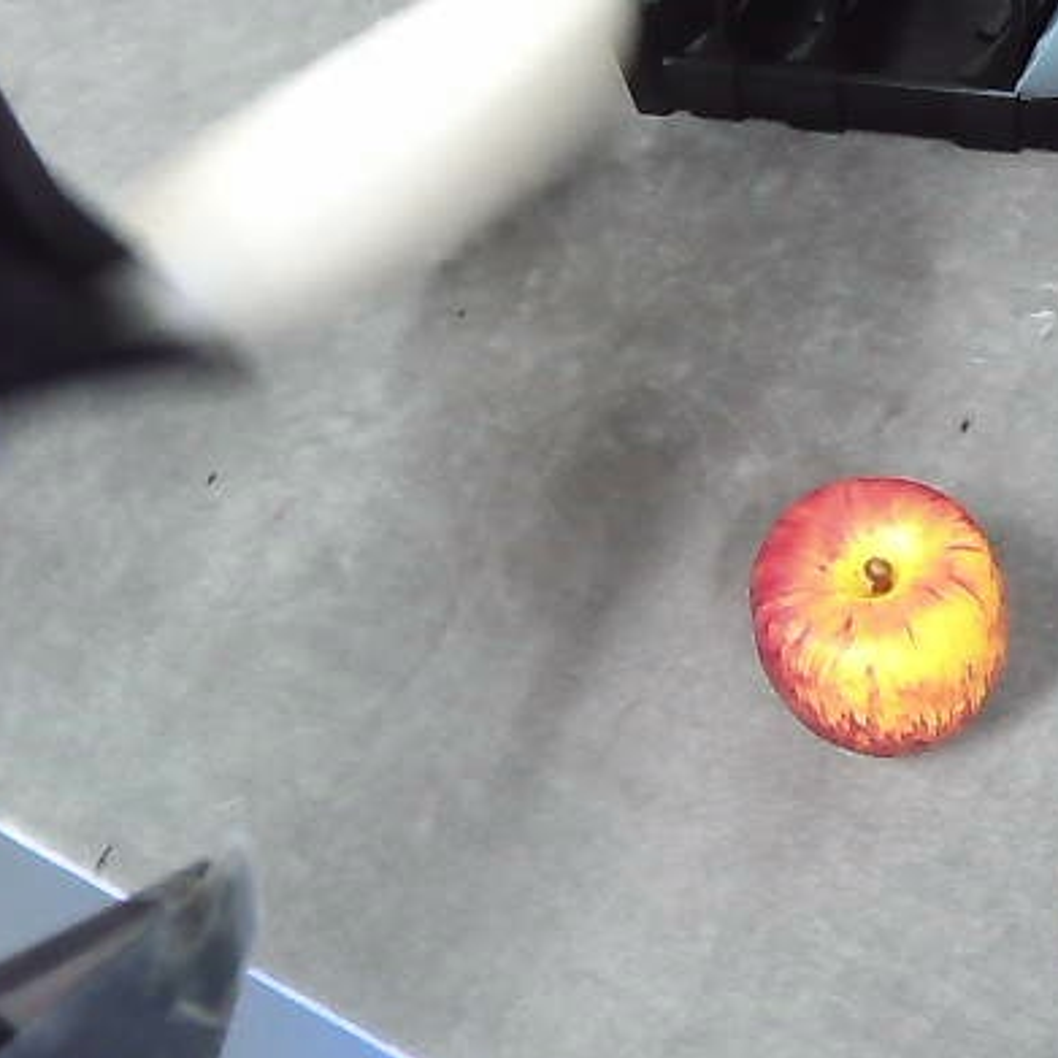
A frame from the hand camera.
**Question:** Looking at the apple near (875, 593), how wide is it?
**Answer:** roughly 6.4 cm

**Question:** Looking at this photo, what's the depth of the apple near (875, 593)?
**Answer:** Somewhere near 31.9 cm.

